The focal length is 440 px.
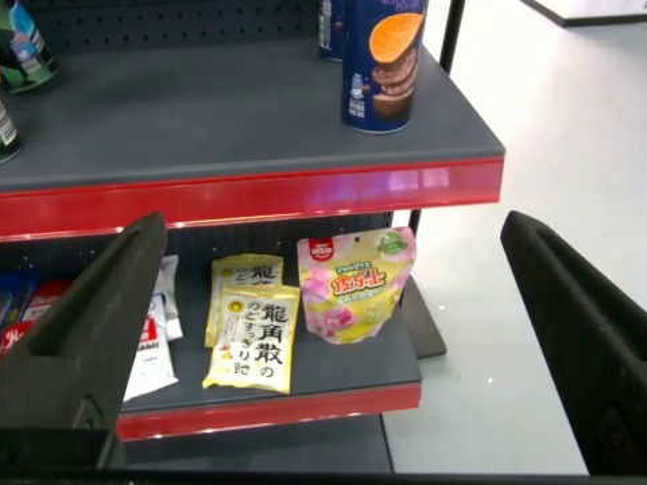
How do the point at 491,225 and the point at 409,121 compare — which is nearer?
the point at 409,121

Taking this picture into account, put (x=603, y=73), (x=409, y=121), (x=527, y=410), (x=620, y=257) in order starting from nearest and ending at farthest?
(x=409, y=121)
(x=527, y=410)
(x=620, y=257)
(x=603, y=73)

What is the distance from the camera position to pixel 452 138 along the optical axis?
1.309ft

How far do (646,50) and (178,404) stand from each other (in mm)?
3344

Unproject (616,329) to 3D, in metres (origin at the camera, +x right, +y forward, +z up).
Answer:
(0.059, 0.092, -0.018)

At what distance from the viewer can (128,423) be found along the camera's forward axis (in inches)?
25.06

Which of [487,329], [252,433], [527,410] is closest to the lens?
[252,433]

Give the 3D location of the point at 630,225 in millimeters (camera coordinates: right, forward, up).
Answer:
(1189, 1772, 66)

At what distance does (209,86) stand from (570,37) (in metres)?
3.131

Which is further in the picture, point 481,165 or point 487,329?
point 487,329

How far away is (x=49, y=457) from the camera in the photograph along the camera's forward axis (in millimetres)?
59

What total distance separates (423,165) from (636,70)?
294.0 cm

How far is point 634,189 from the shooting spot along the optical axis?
6.297 feet

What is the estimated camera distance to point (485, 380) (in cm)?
129.7

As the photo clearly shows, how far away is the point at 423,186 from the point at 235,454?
0.833 meters

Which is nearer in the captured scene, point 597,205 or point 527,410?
point 527,410

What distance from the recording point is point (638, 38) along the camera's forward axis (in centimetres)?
286.8

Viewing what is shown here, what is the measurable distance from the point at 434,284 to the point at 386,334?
818 millimetres

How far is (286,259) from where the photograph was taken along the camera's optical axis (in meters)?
0.855

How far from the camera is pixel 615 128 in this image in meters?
2.215

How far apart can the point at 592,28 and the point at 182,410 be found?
343.2 cm

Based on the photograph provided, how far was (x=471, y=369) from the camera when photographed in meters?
1.319

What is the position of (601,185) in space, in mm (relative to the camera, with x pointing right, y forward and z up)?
(1181, 1932, 244)
